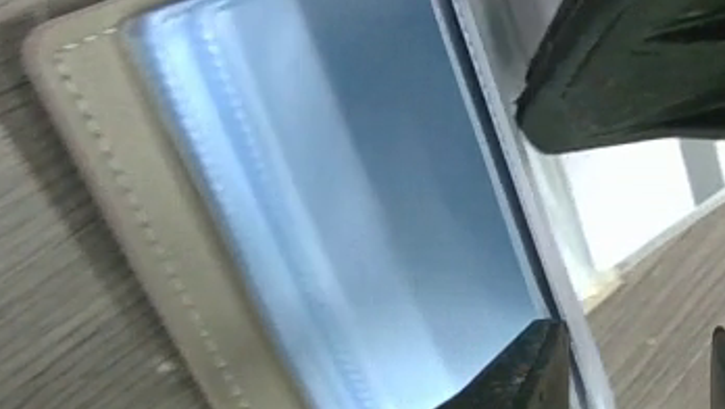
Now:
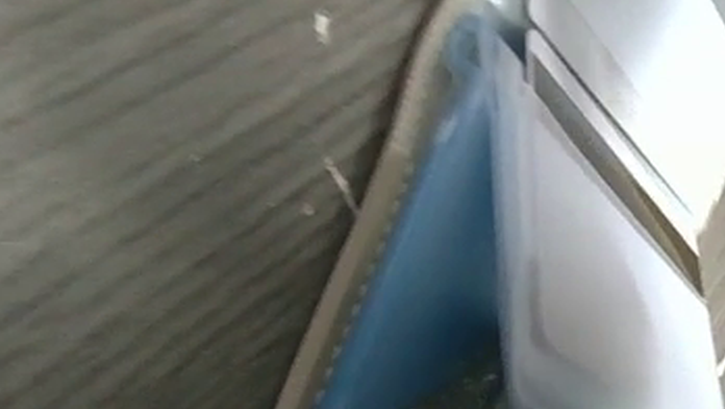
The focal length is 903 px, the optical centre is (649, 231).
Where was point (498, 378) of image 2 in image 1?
on the gripper
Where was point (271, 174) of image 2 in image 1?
out of view
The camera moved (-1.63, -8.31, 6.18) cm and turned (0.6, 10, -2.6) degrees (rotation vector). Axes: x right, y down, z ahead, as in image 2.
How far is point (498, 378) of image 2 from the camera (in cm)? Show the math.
In image 1: it moves with the camera, so can't triangulate
Depth by eye ≈ 11.4 cm
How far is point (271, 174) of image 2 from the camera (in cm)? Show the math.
In image 1: out of view, so can't triangulate
Depth by eye ≈ 11.4 cm
